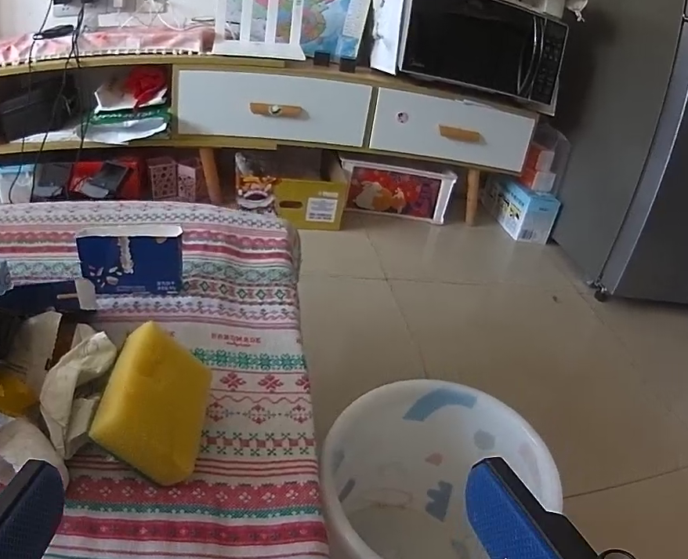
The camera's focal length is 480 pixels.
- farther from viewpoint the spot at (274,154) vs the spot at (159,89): the spot at (274,154)
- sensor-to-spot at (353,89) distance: 112.8 cm
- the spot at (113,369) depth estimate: 26.3 cm
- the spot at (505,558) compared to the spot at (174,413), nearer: the spot at (505,558)
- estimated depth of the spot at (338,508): 28.3 cm
